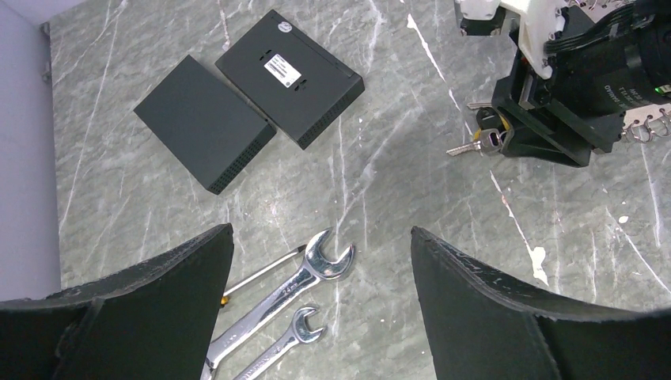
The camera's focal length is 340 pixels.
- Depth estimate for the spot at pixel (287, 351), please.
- The camera is 0.331m from the spot at pixel (287, 351).
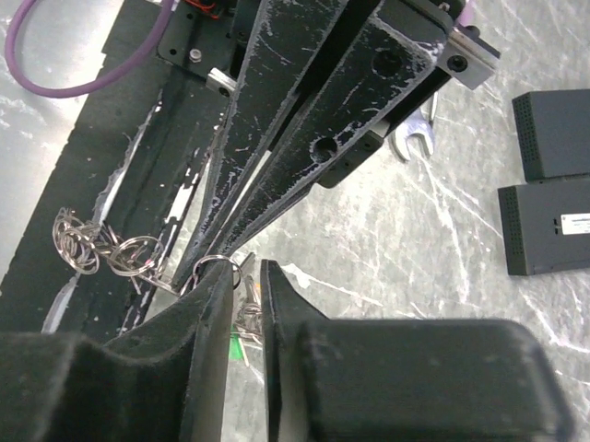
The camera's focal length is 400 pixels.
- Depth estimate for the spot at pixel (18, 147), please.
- The camera is 0.323m from the spot at pixel (18, 147).
